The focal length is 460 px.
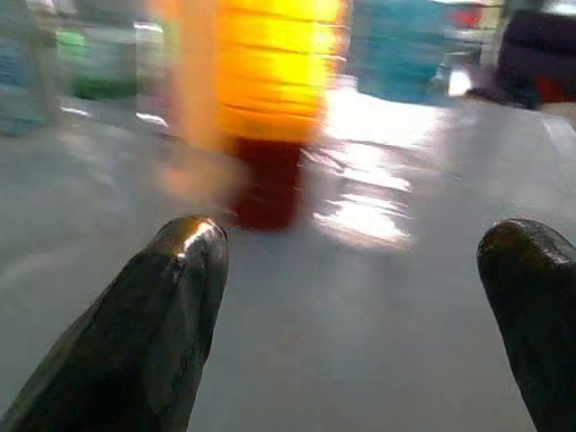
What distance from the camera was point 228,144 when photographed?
0.814ft

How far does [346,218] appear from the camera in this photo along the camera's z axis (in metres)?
0.295

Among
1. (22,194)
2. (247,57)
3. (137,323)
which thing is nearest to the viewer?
(137,323)

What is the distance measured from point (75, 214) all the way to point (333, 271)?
15.2 centimetres

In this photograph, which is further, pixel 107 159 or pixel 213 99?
pixel 107 159

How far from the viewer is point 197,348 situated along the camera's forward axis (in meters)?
0.081

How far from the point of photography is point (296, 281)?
23.7 cm

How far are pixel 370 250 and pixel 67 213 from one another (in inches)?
6.96

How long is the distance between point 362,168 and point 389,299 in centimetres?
16.8

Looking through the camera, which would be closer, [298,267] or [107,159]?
[298,267]

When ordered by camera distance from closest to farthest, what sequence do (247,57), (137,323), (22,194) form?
1. (137,323)
2. (247,57)
3. (22,194)

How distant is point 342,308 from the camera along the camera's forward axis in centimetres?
21.9

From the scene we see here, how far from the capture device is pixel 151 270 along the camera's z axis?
0.073 meters

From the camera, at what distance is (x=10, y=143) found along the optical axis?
319 mm

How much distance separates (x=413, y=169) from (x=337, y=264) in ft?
0.573

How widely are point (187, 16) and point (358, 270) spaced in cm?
15.8

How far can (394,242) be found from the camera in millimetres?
278

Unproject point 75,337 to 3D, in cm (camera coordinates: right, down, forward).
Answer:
(-2.8, 1.6, 6.3)

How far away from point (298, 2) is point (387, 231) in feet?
0.477

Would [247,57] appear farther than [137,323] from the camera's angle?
Yes

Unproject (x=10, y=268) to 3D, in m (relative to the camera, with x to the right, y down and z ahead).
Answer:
(-0.129, 0.024, 0.222)

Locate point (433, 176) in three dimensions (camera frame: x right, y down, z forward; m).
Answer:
(0.125, -0.034, 0.386)

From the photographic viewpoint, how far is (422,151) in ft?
1.460
